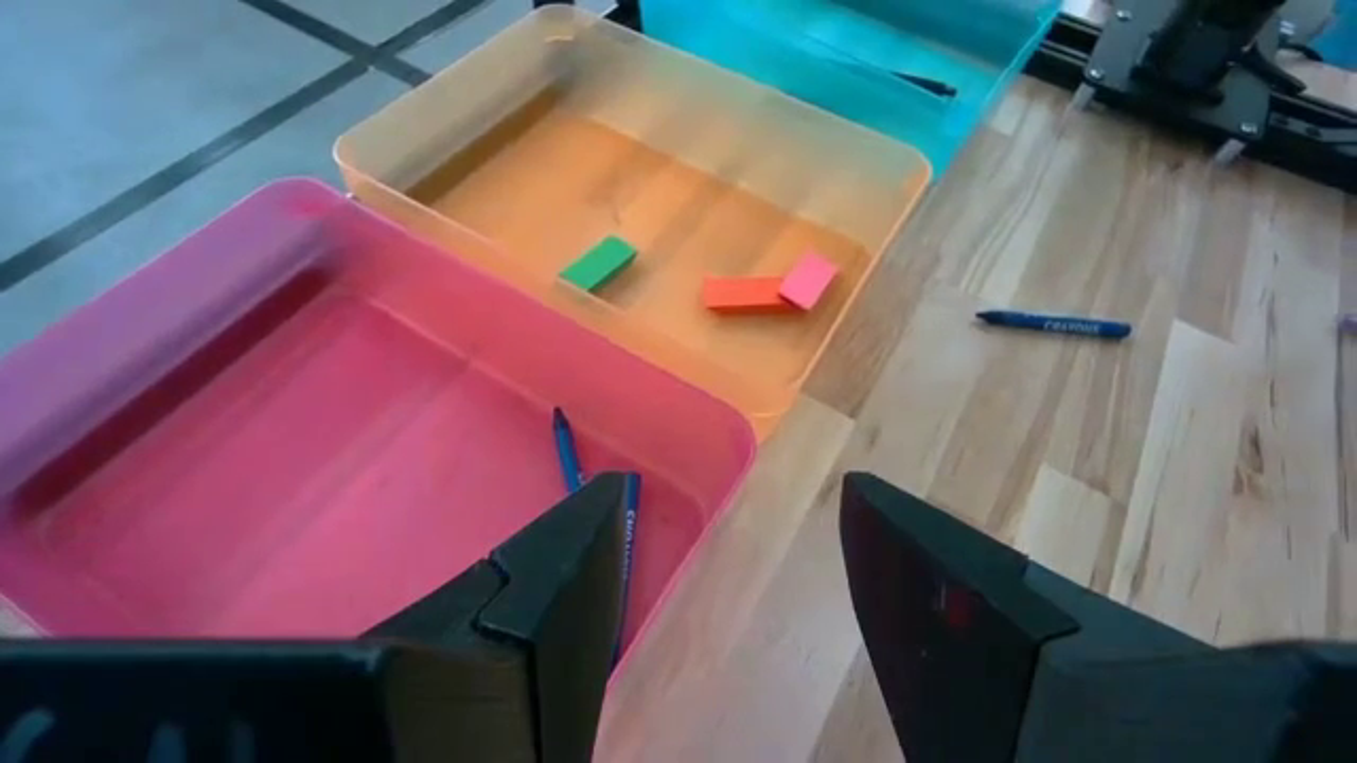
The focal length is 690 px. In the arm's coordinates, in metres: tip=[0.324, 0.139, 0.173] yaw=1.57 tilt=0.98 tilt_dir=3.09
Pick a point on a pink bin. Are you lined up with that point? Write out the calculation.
Pink bin: pixel (255, 405)
Going straight down, the gripper lands at: (676, 725)
Error right in the picture ~ -0.198 m
Error up in the picture ~ 0.131 m
Picture right, in the arm's axes = (cos(yaw), sin(yaw)) = (cos(1.57), sin(1.57)) = (0.001, 1.000)
Picture up, in the arm's axes = (-sin(yaw), cos(yaw)) = (-1.000, 0.001)
Move = error right * picture right + error up * picture up = -0.198 * (0.001, 1.000) + 0.131 * (-1.000, 0.001) = (-0.131, -0.198) m
Target = tip + move = (0.324, 0.139) + (-0.131, -0.198) = (0.193, -0.059) m
Distance to move = sqrt((-0.131)**2 + (-0.198)**2) = 0.237 m
Lined up (within 0.02 m)? 0.237 >= 0.02, so no
